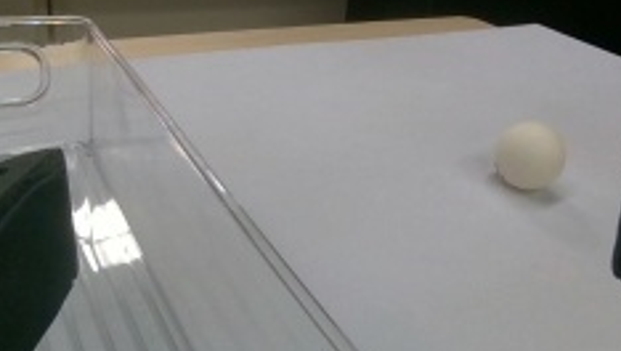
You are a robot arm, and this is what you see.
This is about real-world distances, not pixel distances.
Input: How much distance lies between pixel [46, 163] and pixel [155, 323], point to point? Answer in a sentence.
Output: Between pixel [46, 163] and pixel [155, 323], the distance is 15.8 cm.
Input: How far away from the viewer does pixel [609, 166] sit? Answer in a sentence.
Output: Pixel [609, 166] appears at a camera distance of 39.2 cm.
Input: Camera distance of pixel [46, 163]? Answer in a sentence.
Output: The distance from the camera to pixel [46, 163] is 7.6 cm.
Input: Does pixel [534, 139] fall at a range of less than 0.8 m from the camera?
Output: yep
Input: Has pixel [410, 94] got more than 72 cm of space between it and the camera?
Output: nope
